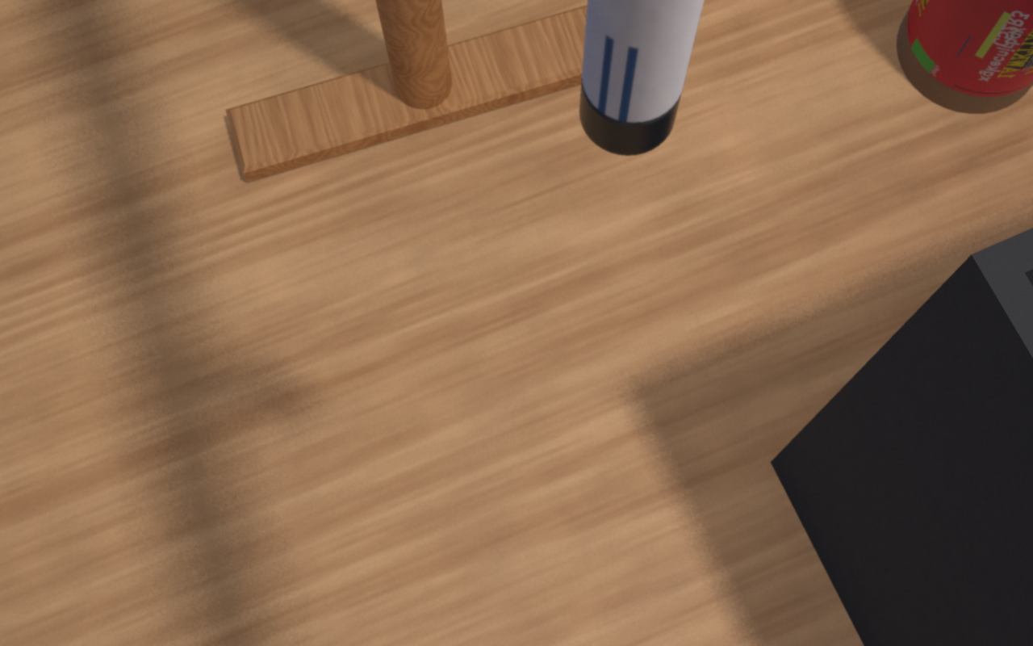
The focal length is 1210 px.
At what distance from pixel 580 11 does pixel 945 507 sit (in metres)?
0.27

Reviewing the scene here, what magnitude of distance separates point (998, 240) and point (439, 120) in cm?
22.9

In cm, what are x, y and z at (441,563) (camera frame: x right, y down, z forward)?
(-2.8, 8.9, 44.7)

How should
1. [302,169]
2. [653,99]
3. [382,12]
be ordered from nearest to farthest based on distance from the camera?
[653,99] < [382,12] < [302,169]

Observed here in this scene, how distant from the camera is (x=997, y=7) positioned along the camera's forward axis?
0.43m

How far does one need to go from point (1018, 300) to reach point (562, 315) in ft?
0.81

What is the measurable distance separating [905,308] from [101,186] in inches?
12.85

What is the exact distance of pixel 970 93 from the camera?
484 millimetres

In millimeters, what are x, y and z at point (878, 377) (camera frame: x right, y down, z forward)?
(96, 14, 321)

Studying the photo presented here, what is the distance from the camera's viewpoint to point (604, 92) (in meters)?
0.13

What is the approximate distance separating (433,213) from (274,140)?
7.0 cm

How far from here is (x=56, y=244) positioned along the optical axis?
0.49 metres

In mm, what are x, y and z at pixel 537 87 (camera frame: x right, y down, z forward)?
(8, -96, 494)

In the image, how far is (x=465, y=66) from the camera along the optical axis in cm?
49.5

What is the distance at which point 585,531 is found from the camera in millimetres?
449

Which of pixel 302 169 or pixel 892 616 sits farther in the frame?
pixel 302 169

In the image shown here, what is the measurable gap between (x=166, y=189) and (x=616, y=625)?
24.9 cm

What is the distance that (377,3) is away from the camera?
0.43 m

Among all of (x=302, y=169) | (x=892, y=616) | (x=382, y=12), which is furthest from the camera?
(x=302, y=169)

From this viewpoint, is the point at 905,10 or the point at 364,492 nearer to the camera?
the point at 364,492

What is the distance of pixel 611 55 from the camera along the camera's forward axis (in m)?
0.12

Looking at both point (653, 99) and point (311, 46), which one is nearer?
point (653, 99)

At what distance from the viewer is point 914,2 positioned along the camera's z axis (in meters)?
0.49
